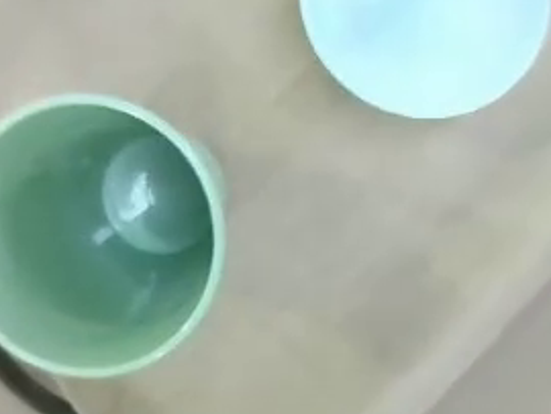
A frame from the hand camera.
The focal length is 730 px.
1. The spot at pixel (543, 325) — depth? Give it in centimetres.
From where the picture was taken, the spot at pixel (543, 325) is about 39.0 centimetres away.
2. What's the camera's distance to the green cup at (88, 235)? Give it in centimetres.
The depth of the green cup at (88, 235) is 33.3 centimetres.
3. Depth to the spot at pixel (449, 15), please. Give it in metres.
In this image, the depth of the spot at pixel (449, 15) is roughly 0.321 metres.
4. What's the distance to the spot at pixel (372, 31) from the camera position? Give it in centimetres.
The distance between the lens and the spot at pixel (372, 31) is 32.1 centimetres.
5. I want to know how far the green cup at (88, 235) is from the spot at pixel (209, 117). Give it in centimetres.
The vector from the green cup at (88, 235) to the spot at pixel (209, 117) has a length of 8.5 centimetres.
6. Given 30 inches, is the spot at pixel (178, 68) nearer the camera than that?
yes
